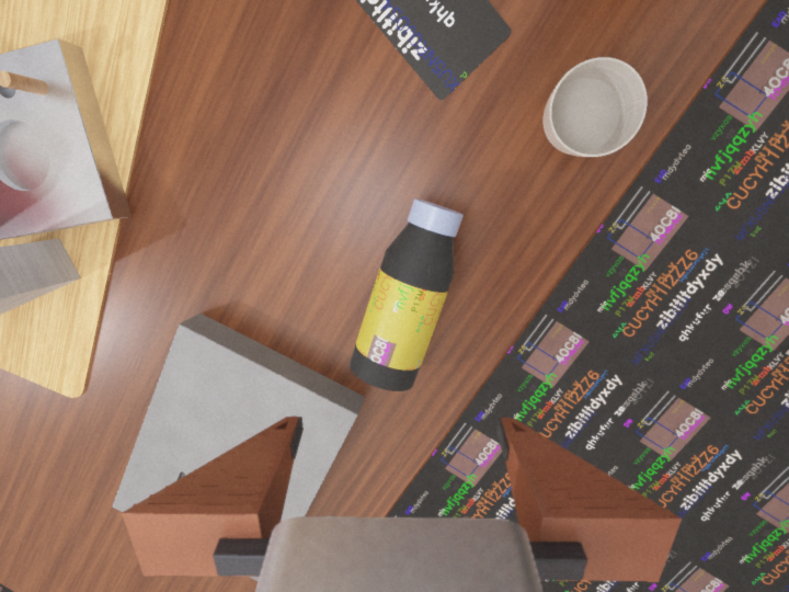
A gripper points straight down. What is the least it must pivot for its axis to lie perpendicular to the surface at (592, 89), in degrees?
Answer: Approx. 0 degrees
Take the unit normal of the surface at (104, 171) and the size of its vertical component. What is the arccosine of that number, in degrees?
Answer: Approx. 89 degrees
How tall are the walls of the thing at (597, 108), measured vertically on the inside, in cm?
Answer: Approx. 3.0 centimetres
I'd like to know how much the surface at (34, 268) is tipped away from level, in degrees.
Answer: Approx. 90 degrees
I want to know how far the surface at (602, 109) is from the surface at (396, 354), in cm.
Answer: Approx. 18.3 centimetres
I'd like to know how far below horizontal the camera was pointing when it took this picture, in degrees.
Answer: Approx. 75 degrees
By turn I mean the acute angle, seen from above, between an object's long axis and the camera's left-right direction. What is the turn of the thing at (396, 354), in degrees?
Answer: Approx. 72 degrees
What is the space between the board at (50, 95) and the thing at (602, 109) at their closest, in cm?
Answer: Approx. 27.1 centimetres
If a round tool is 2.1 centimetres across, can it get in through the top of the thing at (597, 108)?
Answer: Yep
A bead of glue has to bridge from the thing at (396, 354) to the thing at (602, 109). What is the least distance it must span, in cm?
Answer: Approx. 6.2 centimetres
